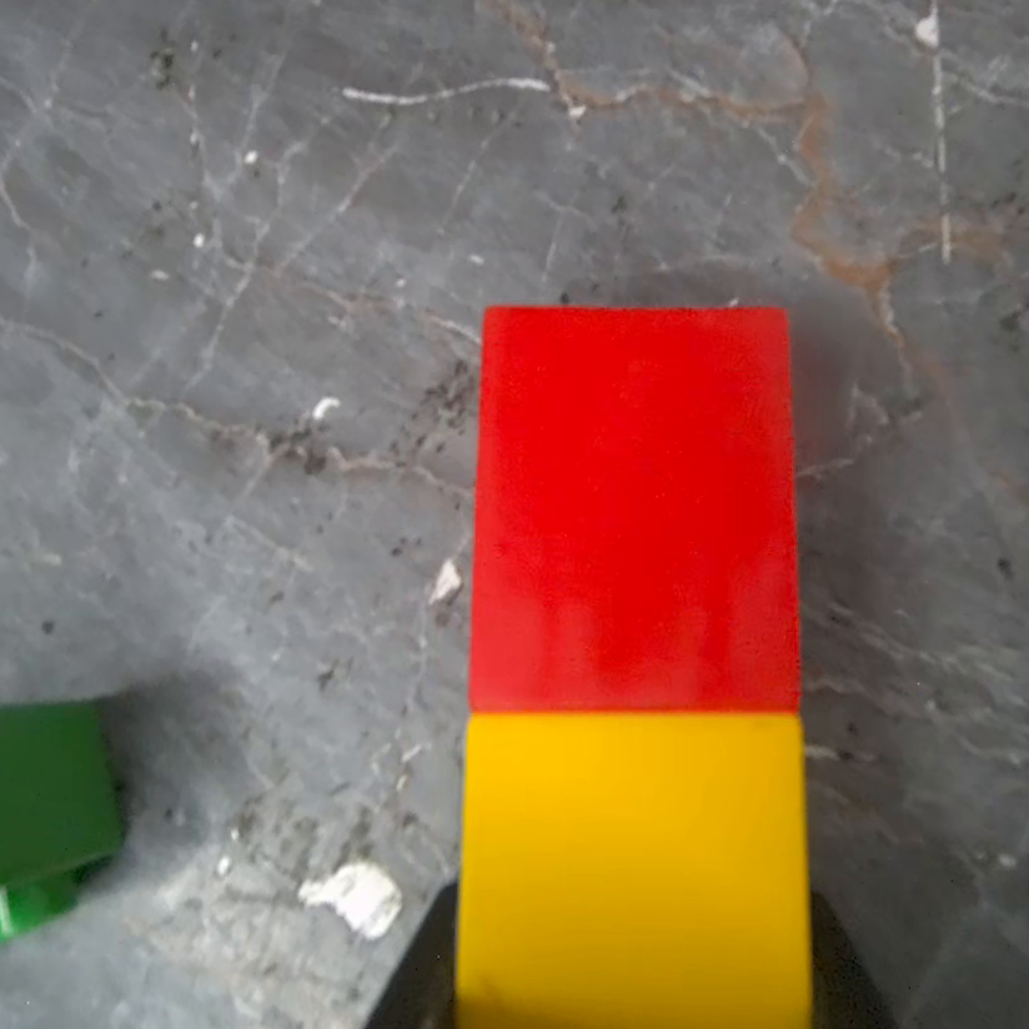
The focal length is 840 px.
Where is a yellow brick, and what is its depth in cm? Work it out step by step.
Location: (637, 818)
Edge pixels: (458, 954), (809, 954)
Size in pixels = 809 − 458 = 351 px
Real size ≈ 3.2 cm
Distance = focal length × real size ÷ size in pixels = 840 × 3.2 ÷ 351 = 7.7 cm
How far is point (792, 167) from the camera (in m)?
0.12
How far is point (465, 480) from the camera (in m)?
0.12
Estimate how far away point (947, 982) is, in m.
0.10
